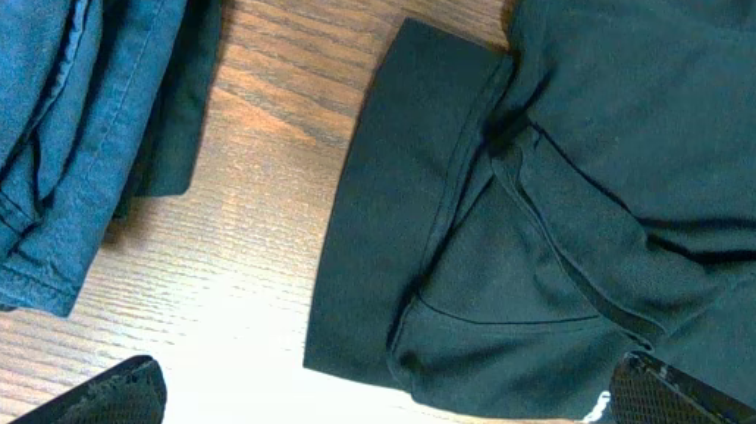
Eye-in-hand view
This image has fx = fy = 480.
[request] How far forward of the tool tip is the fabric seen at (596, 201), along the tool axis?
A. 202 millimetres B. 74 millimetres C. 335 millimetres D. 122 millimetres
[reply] A
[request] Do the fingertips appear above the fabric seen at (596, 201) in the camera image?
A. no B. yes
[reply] A
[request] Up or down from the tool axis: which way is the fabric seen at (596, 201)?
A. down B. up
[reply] A
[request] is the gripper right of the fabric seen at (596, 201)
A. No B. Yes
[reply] A
